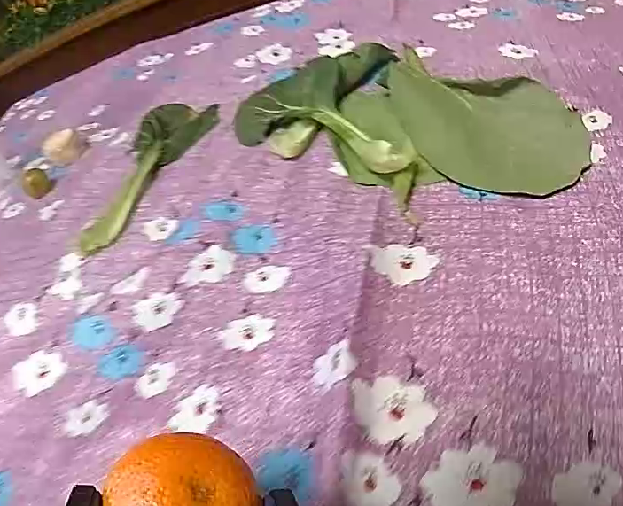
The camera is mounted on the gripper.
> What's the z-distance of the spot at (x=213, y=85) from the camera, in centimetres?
It's 41.7cm away.
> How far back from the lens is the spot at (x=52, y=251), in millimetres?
I'd say 303mm.
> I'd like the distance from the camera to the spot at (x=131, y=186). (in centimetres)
About 31.4cm.
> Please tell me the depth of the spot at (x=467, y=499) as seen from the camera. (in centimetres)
Maybe 13.4cm.
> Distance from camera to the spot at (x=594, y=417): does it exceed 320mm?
Nope.
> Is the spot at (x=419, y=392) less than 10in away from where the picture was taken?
Yep.
